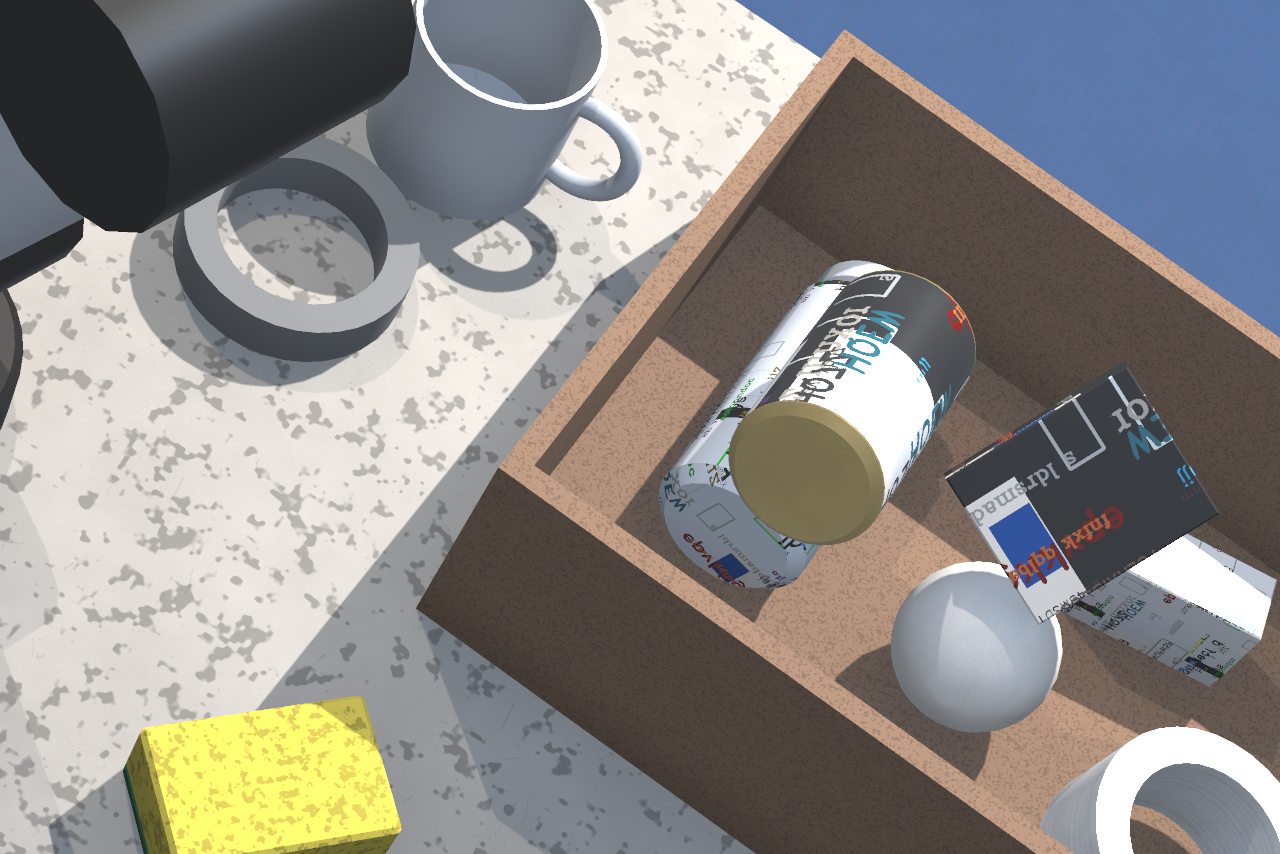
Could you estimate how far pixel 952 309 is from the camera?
51.82 inches

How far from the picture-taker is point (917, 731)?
1366mm

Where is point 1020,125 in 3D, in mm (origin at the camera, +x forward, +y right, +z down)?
(2518, 303, -240)

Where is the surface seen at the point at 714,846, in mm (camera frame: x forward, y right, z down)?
(1308, 31, 174)

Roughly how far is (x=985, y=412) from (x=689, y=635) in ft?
0.949

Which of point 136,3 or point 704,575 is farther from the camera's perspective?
point 704,575

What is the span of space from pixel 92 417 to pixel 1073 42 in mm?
1432

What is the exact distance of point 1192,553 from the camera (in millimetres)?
1403

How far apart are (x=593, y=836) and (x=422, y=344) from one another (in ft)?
0.781

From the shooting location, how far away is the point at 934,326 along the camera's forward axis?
4.271ft

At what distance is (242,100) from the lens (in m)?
0.950

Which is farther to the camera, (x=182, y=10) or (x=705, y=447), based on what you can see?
(x=705, y=447)

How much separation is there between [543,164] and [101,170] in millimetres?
465

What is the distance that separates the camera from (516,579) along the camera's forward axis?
1267mm

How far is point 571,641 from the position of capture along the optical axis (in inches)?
50.28

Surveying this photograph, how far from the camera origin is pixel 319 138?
1397mm

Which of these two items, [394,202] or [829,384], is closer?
[829,384]

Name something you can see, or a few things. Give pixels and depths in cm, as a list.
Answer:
- mug (484,135): 137.8 cm
- box (1081,493): 129.7 cm
